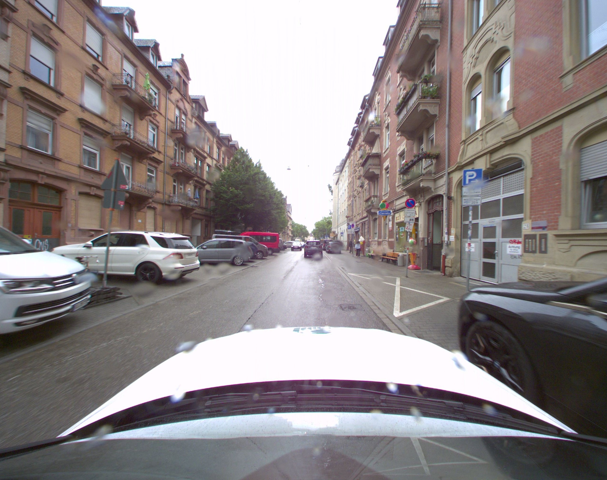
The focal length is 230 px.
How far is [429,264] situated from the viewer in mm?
11593

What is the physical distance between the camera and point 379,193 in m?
20.2

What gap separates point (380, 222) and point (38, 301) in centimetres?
1948

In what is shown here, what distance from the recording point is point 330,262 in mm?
16271

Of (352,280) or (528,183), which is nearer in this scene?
(528,183)

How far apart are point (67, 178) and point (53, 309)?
14456 mm

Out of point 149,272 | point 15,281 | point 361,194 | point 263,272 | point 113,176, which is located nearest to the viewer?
point 15,281

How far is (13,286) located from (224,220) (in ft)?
92.1

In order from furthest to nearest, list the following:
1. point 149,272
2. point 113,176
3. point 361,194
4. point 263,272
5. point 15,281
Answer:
point 361,194, point 263,272, point 149,272, point 113,176, point 15,281

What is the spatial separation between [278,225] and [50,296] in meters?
47.7

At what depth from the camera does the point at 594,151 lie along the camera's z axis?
4.72m

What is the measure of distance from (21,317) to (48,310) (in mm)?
273

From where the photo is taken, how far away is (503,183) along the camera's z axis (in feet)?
23.5

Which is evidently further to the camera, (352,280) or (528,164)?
(352,280)

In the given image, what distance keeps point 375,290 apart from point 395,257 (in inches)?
370

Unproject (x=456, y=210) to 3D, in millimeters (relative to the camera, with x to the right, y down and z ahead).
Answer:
(6210, -1178, 9145)

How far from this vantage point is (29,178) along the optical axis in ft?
38.8

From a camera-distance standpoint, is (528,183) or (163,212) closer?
(528,183)

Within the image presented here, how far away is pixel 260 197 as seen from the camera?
92.5 ft

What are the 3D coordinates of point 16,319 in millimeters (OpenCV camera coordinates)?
(-3953, 1078, 3285)

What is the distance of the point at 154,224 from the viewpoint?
21.1 metres

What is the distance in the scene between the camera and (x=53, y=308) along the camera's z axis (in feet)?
12.1

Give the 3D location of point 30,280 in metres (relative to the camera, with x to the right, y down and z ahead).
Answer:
(-3.92, 0.57, 3.42)
